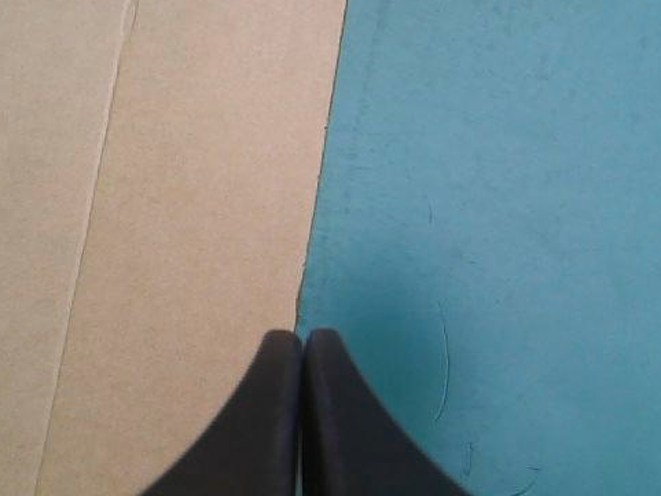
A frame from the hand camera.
Distance, pixel (489,26) to the box @ (63,177)? Roughly is fine. Don't use digits.
Two hundred millimetres
Give me the range from the camera to the box @ (63,177). Roughly is fine. Don't use digits.
Two hundred ninety-eight millimetres
in the picture how much farther away pixel (234,249) is than pixel (271,415)
Roughly is fine. Don't use digits.
Two hundred four millimetres
What is the distance between the camera and pixel (415,481)? Roughly is fine. Don't use digits.
Seventy-seven millimetres
Looking at this photo, what's the depth of pixel (489,26)? Roughly is fine. Don't use digits.
Two hundred ninety-four millimetres
Check whether the distance from the camera to pixel (182,190) exceeds 200 millimetres. Reply YES or NO.
YES
Camera-to-pixel (210,22) range? Roughly is fine. Don't use digits.
Three hundred millimetres
Find the distance between pixel (271,415) and pixel (182,190). Roughly is fine. Don't use digits.
Two hundred twenty millimetres
